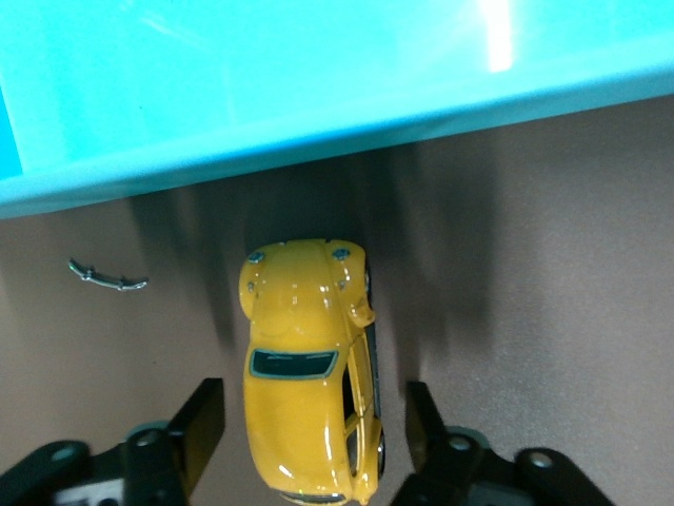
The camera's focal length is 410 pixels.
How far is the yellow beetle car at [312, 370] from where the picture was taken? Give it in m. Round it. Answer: Somewhere near 0.14m.
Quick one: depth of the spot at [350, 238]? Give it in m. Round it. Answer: Looks like 0.16m.
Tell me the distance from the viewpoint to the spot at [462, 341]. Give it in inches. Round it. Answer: Somewhere near 6in.
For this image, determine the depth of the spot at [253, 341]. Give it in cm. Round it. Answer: Looks like 15cm.
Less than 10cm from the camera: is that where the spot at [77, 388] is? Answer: no
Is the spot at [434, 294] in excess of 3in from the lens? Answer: yes
